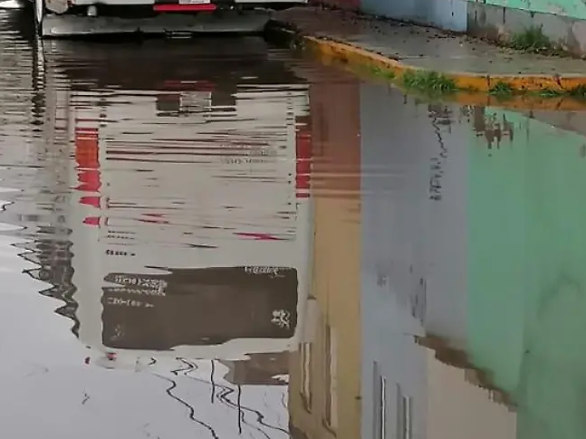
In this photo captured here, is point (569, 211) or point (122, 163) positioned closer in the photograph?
point (569, 211)

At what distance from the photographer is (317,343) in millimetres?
7589

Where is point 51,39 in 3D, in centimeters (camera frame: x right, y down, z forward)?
(-297, -221, 2277)

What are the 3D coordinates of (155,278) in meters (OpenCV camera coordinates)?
(-0.64, 0.27, 8.68)

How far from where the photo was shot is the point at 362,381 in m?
7.05

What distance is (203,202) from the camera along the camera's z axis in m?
10.7

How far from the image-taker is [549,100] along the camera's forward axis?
15.3 metres

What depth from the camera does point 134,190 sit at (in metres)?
11.1

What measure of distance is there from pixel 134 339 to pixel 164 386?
2.34 ft

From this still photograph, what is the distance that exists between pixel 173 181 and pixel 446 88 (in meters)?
5.11

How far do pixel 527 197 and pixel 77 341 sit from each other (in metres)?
3.99

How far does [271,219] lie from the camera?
10.1 m

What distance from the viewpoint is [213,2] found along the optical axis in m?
20.5

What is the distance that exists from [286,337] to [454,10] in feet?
44.1

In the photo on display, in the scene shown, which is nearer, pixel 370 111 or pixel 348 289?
pixel 348 289

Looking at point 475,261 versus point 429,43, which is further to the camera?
point 429,43

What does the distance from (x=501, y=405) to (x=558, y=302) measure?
5.26 feet

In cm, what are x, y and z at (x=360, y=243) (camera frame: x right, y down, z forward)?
(35, 12, 960)

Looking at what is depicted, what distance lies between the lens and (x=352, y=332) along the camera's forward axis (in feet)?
25.5

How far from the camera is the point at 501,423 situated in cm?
652

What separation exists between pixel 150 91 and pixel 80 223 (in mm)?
6656

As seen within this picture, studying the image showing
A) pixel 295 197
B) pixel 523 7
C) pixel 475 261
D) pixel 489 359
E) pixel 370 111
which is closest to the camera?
pixel 489 359

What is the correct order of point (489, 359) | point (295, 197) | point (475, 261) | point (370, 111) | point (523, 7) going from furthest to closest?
point (523, 7), point (370, 111), point (295, 197), point (475, 261), point (489, 359)
